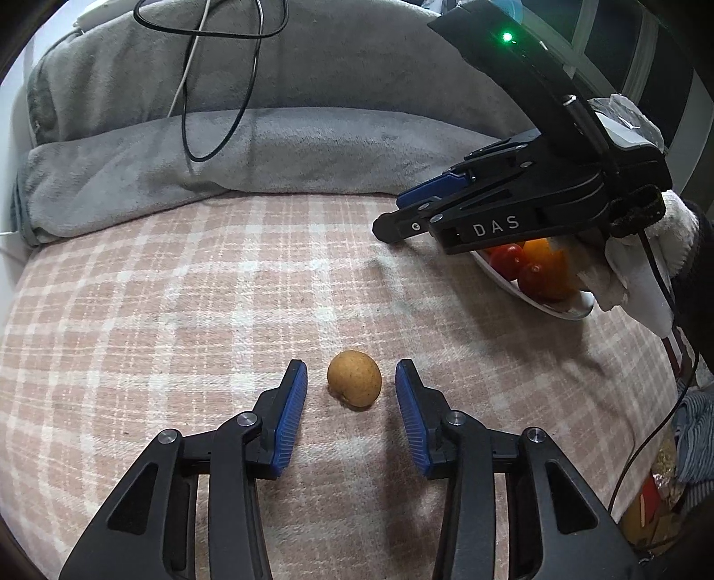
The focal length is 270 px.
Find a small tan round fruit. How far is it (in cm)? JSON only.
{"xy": [355, 385], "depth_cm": 12.0}
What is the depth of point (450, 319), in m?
0.178
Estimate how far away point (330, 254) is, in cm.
19.3
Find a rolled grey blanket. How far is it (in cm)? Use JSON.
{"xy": [268, 152], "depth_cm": 19.3}
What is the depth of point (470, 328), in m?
0.177
